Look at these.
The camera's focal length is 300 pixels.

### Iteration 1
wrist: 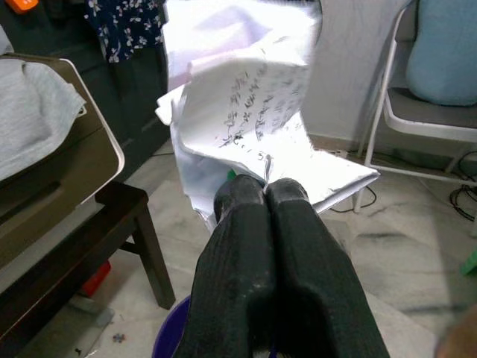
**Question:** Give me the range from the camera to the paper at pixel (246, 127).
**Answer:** 4.7 in

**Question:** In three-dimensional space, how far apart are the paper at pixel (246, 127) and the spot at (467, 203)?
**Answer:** 54.2 in

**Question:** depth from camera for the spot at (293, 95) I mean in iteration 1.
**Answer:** 4.7 in

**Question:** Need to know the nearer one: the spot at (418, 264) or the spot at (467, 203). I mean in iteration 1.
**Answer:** The spot at (418, 264)


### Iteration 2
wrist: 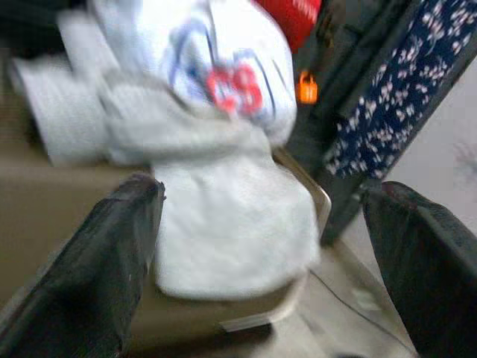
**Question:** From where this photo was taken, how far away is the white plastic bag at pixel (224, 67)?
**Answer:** 14.6 in

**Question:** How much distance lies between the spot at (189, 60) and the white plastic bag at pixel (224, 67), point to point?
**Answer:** 1.7 in

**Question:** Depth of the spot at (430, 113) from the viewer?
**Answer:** 47.2 in

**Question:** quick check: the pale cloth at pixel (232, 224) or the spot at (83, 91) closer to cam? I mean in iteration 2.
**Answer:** The spot at (83, 91)

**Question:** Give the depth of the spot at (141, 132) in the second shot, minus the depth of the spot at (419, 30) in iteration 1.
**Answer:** -30.1 in

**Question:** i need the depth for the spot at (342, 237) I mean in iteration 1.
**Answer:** 41.5 in

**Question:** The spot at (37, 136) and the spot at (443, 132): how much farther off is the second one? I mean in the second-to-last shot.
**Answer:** 21.0 in

